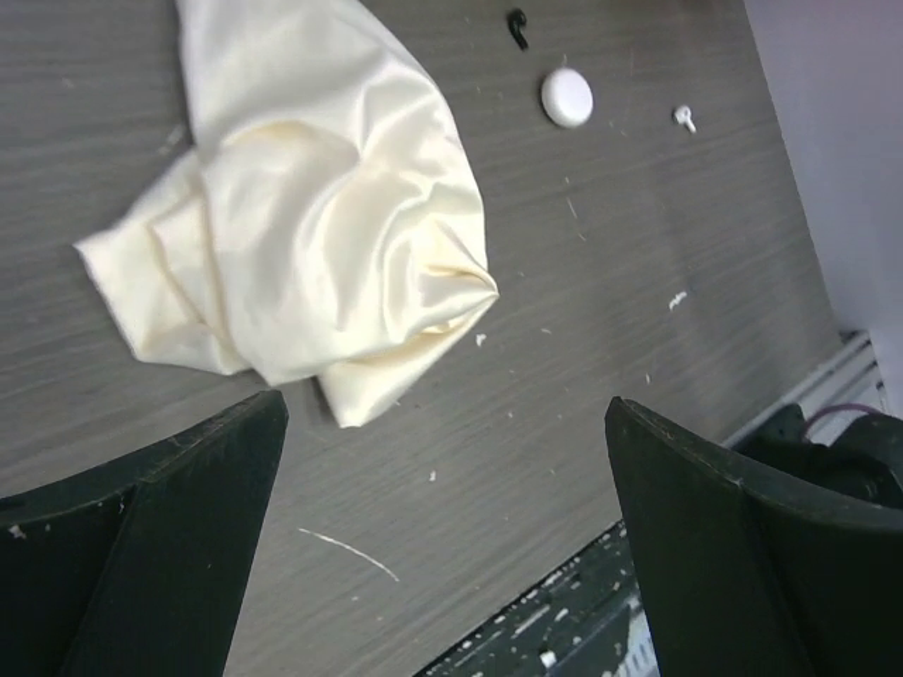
Relative to the jaws, the side-to-side position of the small black earbud is 0.054 m right.
The forward distance from the fingertips along the gripper's axis to the small black earbud is 0.416 m.
